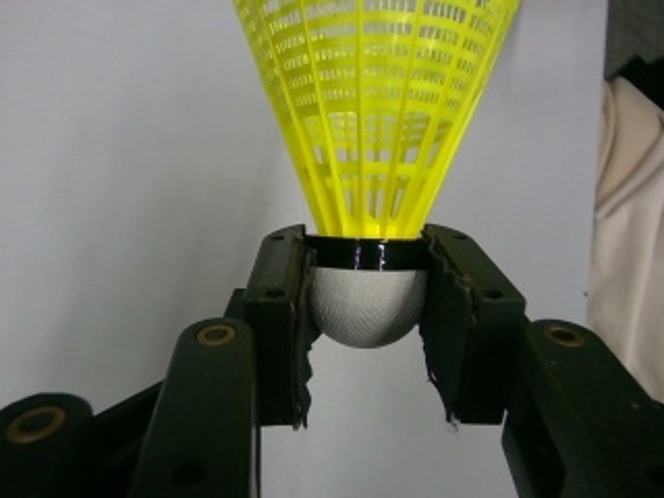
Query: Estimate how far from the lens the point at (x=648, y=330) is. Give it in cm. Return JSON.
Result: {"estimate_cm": 26.5}
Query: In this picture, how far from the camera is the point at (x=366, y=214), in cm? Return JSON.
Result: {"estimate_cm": 8.2}
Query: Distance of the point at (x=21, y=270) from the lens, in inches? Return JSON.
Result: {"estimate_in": 8.2}
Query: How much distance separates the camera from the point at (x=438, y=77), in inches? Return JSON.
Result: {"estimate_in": 2.9}
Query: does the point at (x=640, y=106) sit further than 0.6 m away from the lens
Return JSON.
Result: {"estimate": false}
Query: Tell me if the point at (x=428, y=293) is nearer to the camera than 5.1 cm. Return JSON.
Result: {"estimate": false}
